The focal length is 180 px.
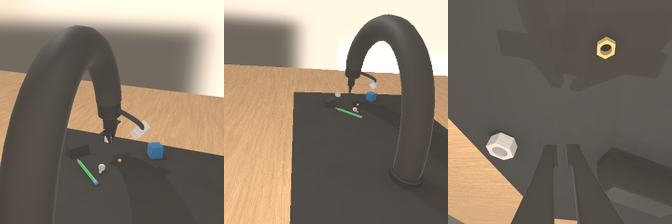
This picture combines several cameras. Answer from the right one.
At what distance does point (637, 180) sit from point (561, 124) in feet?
0.274

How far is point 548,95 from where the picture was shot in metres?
0.140

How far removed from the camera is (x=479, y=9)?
10.3 cm

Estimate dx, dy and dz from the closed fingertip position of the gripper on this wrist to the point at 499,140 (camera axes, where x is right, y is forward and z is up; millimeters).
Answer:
(-60, 62, -7)

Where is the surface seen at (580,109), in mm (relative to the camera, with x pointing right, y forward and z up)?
(16, 144, 2)

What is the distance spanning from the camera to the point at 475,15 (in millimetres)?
106

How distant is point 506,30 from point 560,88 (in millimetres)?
52

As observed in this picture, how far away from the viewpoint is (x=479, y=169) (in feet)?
7.883

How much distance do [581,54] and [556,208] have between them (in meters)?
0.273

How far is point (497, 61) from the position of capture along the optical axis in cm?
12.6

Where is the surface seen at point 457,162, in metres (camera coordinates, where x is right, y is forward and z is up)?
(-1.357, 2.368, -0.674)

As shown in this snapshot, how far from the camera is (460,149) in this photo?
2115 millimetres

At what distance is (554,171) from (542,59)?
145mm

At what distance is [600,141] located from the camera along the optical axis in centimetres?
16.7

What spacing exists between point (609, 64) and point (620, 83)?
16mm

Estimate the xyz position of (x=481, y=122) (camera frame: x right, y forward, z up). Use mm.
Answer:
(-78, 177, -11)

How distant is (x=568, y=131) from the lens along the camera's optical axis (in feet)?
0.538

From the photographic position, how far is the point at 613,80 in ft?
0.401
